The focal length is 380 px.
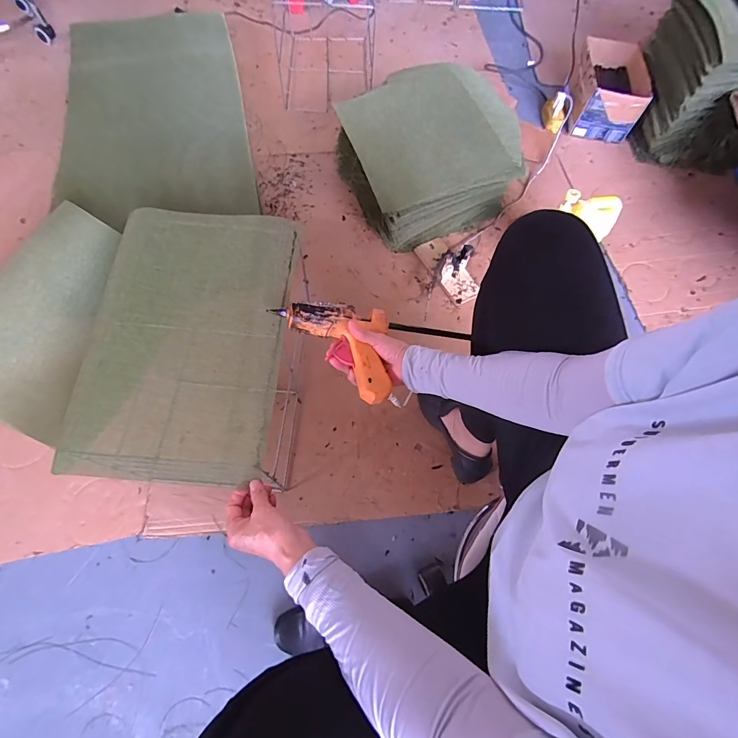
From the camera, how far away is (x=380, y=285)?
96.3cm

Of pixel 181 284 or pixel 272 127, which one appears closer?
pixel 181 284

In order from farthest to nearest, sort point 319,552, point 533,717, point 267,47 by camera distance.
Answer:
point 267,47 > point 319,552 > point 533,717

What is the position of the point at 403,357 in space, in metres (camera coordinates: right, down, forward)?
(0.051, -0.017, 0.568)

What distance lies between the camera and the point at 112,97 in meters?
1.114

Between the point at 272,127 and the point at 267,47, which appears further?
the point at 267,47

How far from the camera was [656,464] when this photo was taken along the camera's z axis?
0.243 meters

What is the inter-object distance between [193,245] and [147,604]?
640mm

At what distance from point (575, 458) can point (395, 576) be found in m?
0.512

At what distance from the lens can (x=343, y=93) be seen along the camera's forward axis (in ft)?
4.213

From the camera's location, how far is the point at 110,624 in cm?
66.8

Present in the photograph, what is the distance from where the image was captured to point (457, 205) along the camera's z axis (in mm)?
961

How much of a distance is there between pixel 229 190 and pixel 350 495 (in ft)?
2.859

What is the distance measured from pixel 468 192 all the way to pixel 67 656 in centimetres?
120.9

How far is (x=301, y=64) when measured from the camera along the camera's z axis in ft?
4.279

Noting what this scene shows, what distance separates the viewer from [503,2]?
4.957 feet

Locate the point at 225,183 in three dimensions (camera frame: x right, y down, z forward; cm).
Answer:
(-39.7, -51.4, 105.9)

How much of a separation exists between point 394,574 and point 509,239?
0.606 m

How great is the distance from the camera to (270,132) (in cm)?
115.4

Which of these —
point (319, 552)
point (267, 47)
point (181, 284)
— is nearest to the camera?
point (319, 552)

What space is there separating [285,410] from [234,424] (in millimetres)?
284

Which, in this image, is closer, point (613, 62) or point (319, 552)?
point (319, 552)

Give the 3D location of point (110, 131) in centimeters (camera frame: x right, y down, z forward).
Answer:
(-71.9, -66.1, 106.5)
